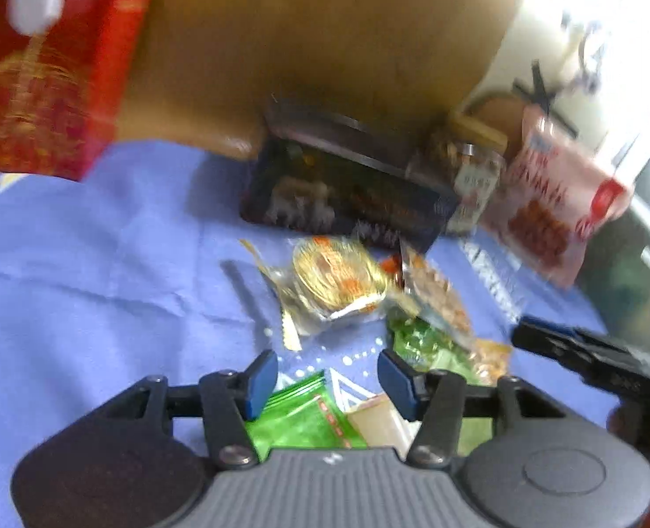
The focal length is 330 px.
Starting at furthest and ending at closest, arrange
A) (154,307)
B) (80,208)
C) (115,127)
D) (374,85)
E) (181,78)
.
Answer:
1. (374,85)
2. (181,78)
3. (115,127)
4. (80,208)
5. (154,307)

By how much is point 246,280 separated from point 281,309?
0.03 metres

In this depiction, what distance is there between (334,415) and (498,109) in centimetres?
47.7

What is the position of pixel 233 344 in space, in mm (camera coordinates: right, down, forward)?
(-52, 45, 177)

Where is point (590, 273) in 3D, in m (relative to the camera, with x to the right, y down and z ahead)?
(0.578, 0.012, 0.542)

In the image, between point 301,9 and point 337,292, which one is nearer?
point 337,292

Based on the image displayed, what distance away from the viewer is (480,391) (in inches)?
3.38

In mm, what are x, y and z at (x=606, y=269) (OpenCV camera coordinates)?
(596, 2, 506)

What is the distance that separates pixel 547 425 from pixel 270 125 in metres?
0.25

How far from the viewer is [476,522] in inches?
1.49

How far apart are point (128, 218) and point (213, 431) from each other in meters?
0.20

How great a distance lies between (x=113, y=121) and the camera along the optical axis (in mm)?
261

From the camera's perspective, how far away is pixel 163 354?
152 millimetres

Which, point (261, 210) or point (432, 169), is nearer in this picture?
point (261, 210)

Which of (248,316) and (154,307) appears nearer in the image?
(154,307)

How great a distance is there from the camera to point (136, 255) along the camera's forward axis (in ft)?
0.62

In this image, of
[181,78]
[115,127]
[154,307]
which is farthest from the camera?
[181,78]

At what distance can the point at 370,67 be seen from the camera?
344 mm

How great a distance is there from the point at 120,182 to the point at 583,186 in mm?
596

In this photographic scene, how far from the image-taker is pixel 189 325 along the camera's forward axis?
17.1cm

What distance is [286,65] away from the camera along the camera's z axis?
0.33m

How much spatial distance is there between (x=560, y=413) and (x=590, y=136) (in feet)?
2.35

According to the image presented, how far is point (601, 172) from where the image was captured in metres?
0.37
